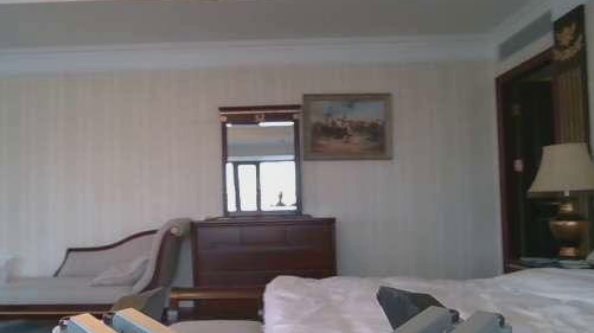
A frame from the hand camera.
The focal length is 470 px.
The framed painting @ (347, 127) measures 77.7 centimetres across.
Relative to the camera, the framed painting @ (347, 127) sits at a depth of 411.2 centimetres.
